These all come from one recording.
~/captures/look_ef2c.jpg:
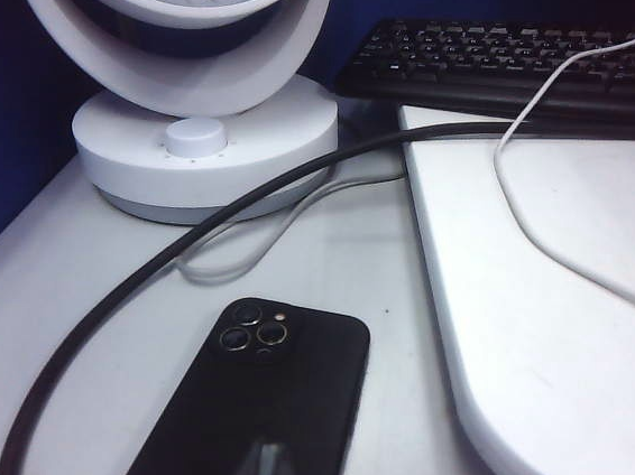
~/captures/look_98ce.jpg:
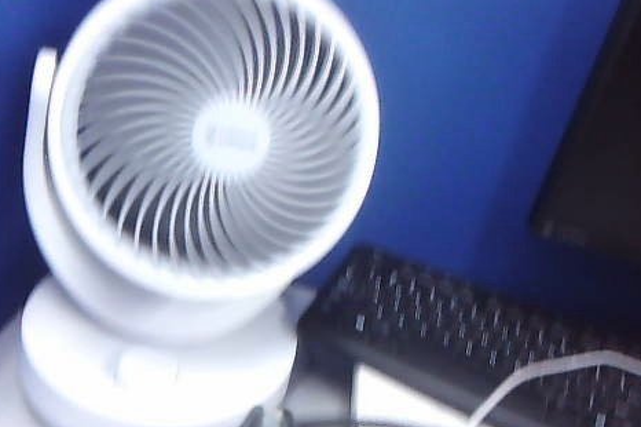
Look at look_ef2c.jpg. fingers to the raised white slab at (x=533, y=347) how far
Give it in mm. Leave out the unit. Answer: 140
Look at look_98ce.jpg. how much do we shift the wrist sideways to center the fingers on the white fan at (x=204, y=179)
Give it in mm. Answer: left 77
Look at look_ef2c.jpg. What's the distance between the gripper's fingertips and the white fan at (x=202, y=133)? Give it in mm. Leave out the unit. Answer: 277
